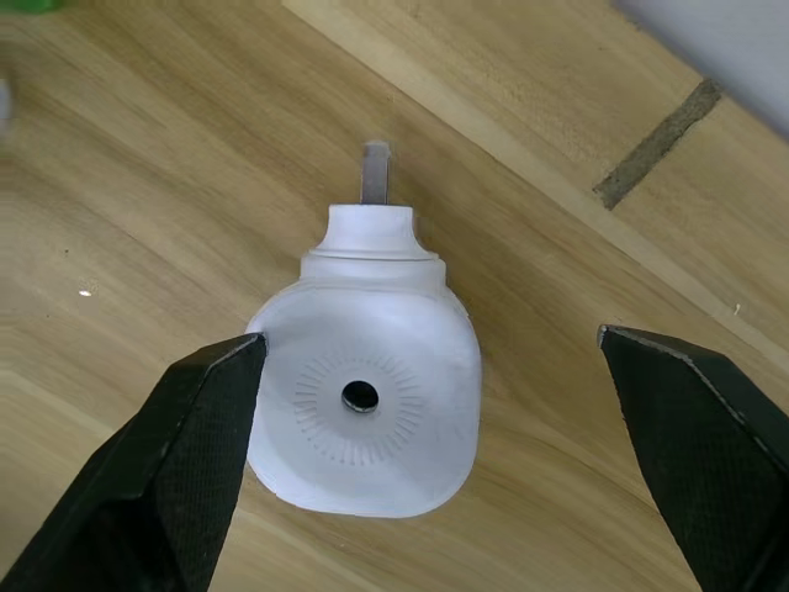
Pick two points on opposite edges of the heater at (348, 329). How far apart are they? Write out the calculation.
Actual size ≈ 4.7 cm
Opposite edges: (249, 329), (472, 329)
Size in the image = 472 - 249 = 223 px
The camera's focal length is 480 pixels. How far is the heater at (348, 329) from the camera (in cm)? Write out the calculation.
Distance from the camera = focal length * actual size / size in the image = 480 * 4.7 / 223 = 10.1 cm
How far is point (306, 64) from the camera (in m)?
0.133
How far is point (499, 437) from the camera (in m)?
0.154
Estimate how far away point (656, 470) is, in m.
0.082
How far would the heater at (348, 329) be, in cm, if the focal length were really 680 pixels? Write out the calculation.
Distance from the camera = focal length * actual size / size in the image = 680 * 4.7 / 223 = 14.3 cm
